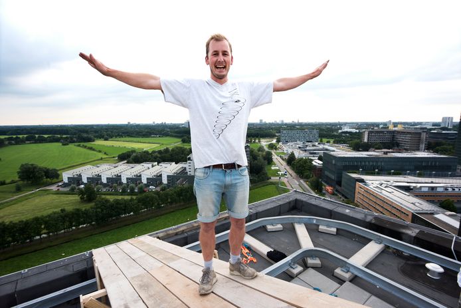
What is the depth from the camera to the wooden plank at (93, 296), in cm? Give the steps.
Edges: (79, 301), (105, 289)
True size across the line of sight ≈ 33.0 cm
Apparent size = sqrt((105 - 79)^2 + (301 - 289)^2) = 29 px
Focal length ≈ 220 px
Distance from the camera = focal length * true size / apparent size = 220 * 33.0 / 29 = 250.3 cm
